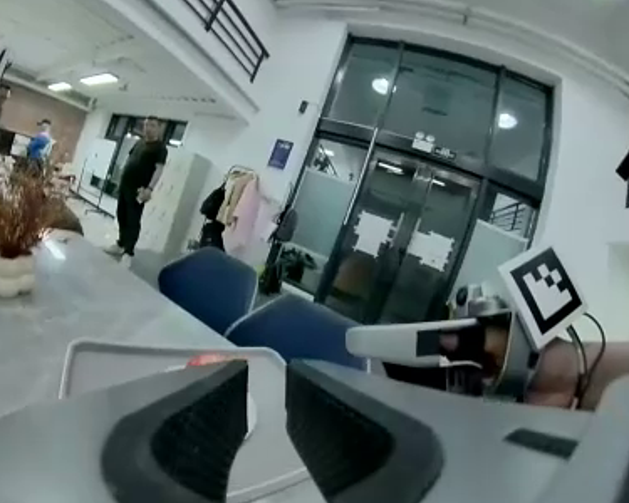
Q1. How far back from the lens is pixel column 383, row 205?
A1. ~3.59 meters

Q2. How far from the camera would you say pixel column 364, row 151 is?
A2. ~3.65 meters

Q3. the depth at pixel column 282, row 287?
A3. ~3.86 meters

